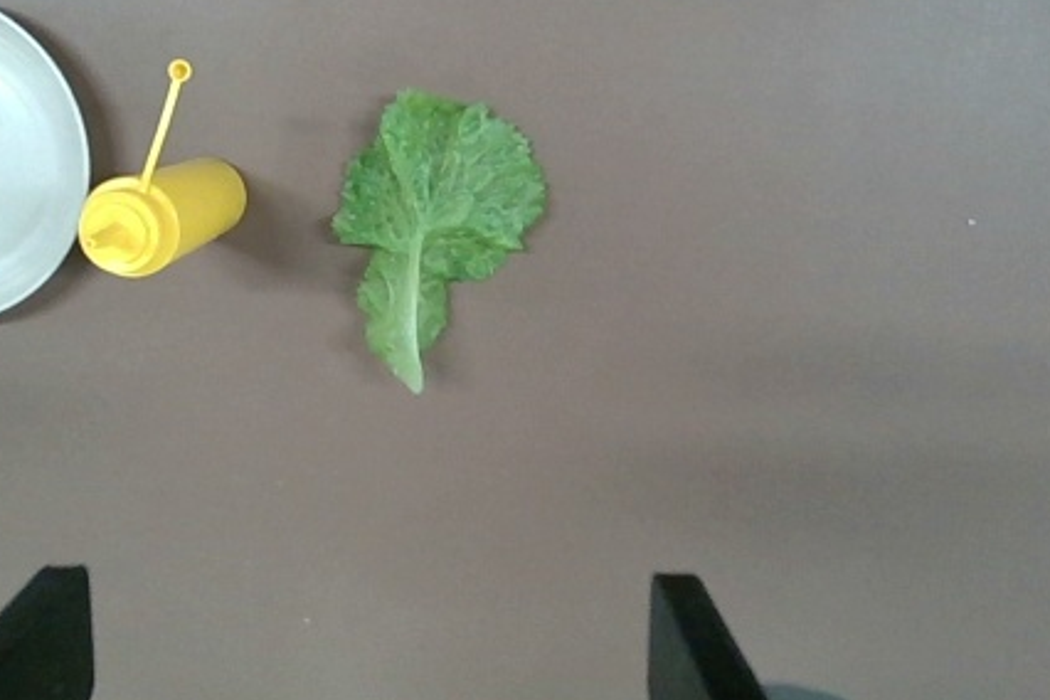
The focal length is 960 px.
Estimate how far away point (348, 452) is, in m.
0.61
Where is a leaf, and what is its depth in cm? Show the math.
Pixel: (437, 223)
Opposite edges: (360, 310), (496, 116)
Size in the image = sqrt((496 - 360)^2 + (310 - 116)^2) = 237 px
Actual size ≈ 14.1 cm
Depth = focal length * actual size / size in the image = 960 * 14.1 / 237 = 57.1 cm
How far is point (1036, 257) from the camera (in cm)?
57.7
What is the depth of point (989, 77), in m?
0.56
